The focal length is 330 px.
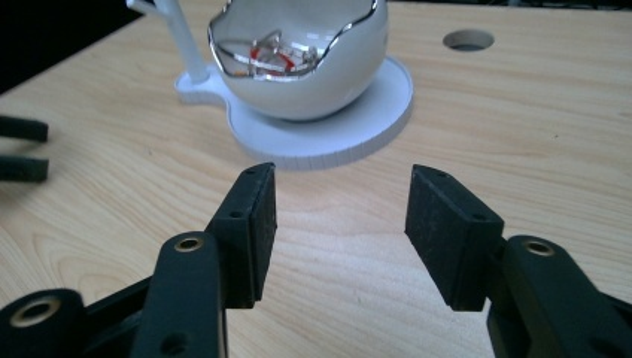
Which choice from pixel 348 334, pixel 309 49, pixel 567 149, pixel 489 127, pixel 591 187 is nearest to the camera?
pixel 348 334

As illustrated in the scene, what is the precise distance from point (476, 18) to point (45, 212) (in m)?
0.474

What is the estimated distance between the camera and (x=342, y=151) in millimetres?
241

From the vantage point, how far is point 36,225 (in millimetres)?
265

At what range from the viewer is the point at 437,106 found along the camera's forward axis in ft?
0.905

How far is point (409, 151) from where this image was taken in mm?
247

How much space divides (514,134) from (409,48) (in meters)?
0.161

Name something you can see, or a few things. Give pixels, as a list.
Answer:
- bowl (306,67)

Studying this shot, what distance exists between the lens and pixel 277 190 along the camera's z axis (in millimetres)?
244

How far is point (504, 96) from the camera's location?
0.271 m

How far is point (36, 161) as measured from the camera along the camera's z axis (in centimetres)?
28.9

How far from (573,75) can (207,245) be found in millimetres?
332

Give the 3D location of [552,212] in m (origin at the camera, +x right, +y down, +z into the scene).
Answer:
(0.142, 0.020, 0.193)

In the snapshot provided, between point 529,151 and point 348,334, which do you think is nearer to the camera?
point 348,334

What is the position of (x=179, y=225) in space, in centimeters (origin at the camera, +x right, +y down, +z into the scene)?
(-10.0, 3.5, 23.7)

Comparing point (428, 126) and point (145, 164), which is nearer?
point (428, 126)

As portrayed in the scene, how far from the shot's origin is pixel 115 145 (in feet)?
1.062

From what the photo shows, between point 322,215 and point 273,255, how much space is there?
4.2 centimetres
